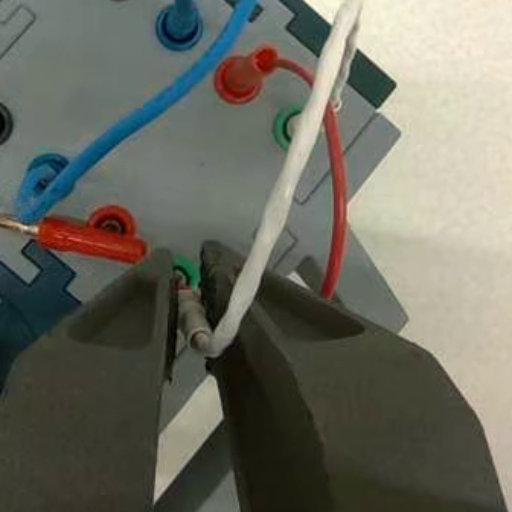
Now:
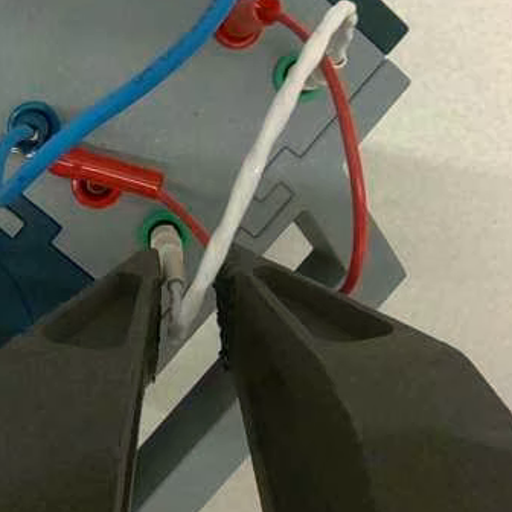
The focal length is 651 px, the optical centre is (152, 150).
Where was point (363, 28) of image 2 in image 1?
[354, 83]
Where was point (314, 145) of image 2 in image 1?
[314, 194]
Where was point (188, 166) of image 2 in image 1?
[195, 214]
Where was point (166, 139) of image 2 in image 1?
[175, 188]
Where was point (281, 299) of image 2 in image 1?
on the gripper
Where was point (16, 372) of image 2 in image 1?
on the gripper
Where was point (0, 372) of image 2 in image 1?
on the gripper
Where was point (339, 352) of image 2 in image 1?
on the gripper
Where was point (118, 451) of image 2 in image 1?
on the gripper
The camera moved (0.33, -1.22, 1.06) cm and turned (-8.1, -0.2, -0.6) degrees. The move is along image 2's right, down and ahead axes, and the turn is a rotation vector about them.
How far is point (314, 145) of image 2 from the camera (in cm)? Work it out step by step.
Same point in image 1: (314, 194)
Lens distortion: small
Without the rotation = (314, 194) rotated by (8.1, 0.2, 0.6) degrees = (316, 104)
Shift in y = 104 - 145 = -41 px
Pixels from centre = 104 - 150 = -46 px
Depth = (focal length * move down - pixels from centre * move ahead) / shift = (651 * (-1.22) - (-46) * 1.06) / (-41) = (-794.22 - (-48.76)) / (-41) = -745.46 / (-41) = 18.2 cm
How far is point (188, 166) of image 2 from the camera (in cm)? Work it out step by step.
Same point in image 1: (195, 214)
Lens distortion: small
Without the rotation = (195, 214) rotated by (8.1, 0.2, 0.6) degrees = (197, 122)
Shift in y = 122 - 166 = -44 px
Pixels from centre = 122 - 150 = -28 px
Depth = (focal length * move down - pixels from centre * move ahead) / shift = (651 * (-1.22) - (-28) * 1.06) / (-44) = (-794.22 - (-29.68)) / (-44) = -764.54 / (-44) = 17.4 cm
